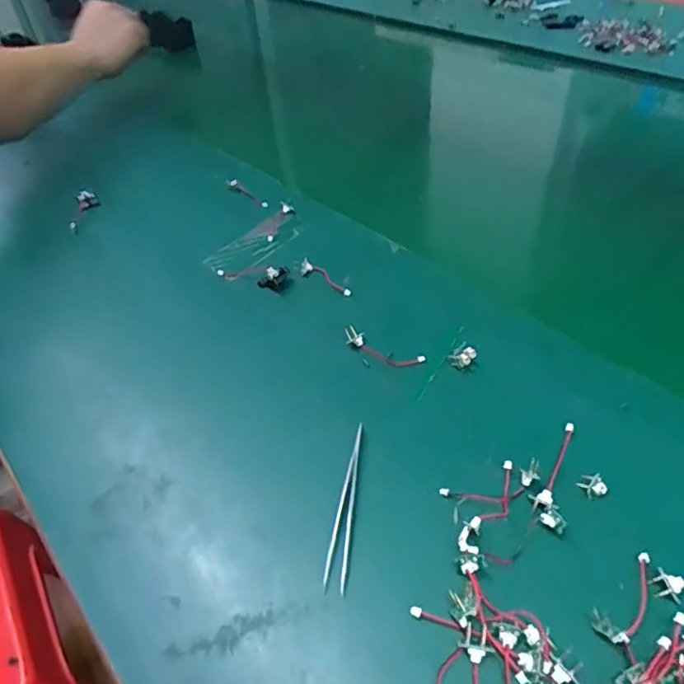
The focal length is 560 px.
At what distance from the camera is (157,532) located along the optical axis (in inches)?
12.80

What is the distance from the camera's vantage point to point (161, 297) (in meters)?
0.79

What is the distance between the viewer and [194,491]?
0.34 m

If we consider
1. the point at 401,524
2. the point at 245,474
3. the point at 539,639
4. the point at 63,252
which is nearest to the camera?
the point at 539,639

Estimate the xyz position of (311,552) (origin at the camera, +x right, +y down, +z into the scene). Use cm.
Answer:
(-1.6, 11.5, 30.4)

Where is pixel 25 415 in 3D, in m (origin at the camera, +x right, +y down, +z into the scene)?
(-0.476, 0.111, 0.835)

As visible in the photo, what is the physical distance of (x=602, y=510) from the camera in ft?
1.01

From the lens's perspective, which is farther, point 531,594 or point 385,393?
point 385,393

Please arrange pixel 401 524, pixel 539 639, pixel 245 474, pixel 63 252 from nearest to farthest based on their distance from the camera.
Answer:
pixel 539 639
pixel 401 524
pixel 245 474
pixel 63 252

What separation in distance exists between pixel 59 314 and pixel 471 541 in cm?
65.8

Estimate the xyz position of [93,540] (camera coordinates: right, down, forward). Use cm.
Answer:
(-14.7, 11.7, 32.9)

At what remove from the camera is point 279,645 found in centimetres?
27.3

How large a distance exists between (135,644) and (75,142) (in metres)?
0.68

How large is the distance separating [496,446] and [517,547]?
68mm

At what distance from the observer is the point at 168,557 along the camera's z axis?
31.3 cm

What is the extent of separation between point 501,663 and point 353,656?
6.8 centimetres

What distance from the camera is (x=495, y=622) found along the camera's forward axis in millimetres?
267

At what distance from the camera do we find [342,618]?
279 mm

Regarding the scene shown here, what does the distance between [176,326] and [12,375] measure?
0.787 feet

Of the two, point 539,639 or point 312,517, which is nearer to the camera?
point 539,639

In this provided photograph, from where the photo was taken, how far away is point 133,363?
0.83m

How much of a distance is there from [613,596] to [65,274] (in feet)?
2.23

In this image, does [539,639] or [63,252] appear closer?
[539,639]
